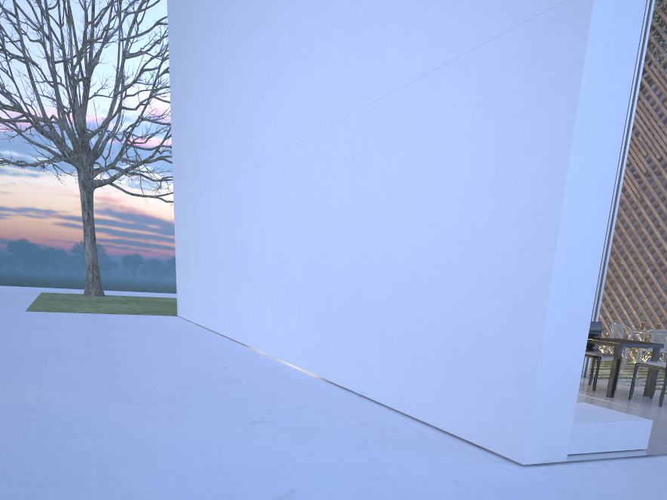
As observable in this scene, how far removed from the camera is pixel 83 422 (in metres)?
2.39

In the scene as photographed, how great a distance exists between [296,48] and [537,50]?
245 centimetres

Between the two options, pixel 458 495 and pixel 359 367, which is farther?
pixel 359 367

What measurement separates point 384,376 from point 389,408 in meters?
0.16

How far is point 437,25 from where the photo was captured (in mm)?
2908

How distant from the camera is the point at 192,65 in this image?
25.4 feet

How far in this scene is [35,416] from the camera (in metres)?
2.44

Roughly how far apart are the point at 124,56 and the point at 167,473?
46.3 feet

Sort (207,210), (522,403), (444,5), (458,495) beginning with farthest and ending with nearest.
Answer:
(207,210) > (444,5) > (522,403) > (458,495)

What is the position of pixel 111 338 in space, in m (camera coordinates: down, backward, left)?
(0.74, -5.61, 1.95)

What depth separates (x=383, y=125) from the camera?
3.29m

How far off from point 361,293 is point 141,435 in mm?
1501

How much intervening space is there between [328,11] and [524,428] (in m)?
2.73

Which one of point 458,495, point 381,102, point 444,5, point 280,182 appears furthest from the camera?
point 280,182

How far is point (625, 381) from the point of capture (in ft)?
14.5

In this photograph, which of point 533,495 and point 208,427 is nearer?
point 533,495

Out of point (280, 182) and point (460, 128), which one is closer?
point (460, 128)

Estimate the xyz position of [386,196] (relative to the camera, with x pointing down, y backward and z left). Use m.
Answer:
(-0.23, -3.20, -0.25)

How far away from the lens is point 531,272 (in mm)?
2149

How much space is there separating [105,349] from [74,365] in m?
0.89

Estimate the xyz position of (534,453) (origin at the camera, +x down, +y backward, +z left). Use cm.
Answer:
(66, -204, -70)

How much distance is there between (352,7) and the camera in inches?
147

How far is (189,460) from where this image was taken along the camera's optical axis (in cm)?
192
